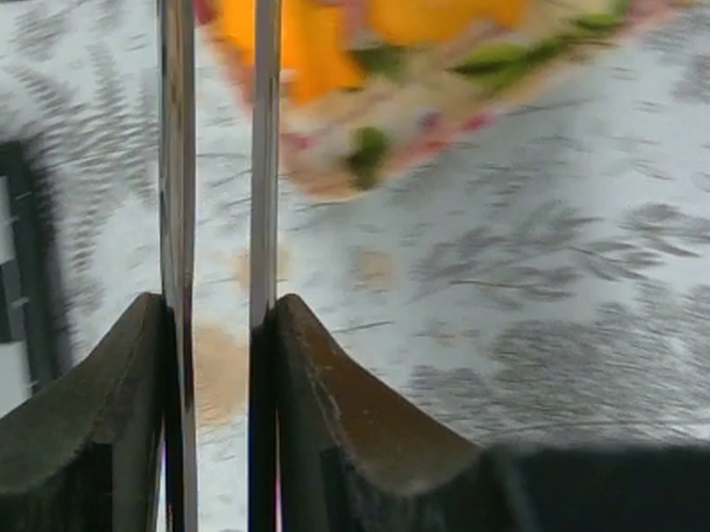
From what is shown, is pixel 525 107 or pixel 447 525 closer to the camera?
pixel 447 525

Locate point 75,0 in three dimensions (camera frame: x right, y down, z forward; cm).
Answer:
(-12.1, -11.6, 31.4)

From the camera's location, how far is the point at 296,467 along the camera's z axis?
103 millimetres

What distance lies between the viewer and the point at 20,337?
0.313 m

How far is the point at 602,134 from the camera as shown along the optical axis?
0.295m

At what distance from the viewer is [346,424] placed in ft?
0.279

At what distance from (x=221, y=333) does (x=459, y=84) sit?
138 millimetres

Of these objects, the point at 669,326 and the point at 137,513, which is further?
the point at 669,326

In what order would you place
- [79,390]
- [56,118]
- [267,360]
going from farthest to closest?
[56,118] > [267,360] > [79,390]

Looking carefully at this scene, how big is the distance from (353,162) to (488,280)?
0.068 metres

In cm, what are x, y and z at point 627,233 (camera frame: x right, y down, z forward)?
(9.6, -1.2, 29.8)

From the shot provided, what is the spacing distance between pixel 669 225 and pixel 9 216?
0.257 metres

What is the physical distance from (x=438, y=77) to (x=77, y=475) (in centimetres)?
25.5

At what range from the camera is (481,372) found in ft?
1.018

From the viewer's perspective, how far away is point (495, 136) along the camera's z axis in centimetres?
29.9

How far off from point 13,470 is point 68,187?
0.282 metres

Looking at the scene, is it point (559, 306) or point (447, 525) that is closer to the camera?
point (447, 525)

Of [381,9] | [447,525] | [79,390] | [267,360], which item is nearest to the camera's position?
[447,525]

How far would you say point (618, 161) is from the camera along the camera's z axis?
0.295 m

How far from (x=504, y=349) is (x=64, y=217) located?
192 millimetres

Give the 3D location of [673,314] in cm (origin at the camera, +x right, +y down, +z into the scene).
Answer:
(11.2, 1.7, 29.9)

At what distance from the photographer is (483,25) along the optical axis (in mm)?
290

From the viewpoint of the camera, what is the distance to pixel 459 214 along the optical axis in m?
0.304
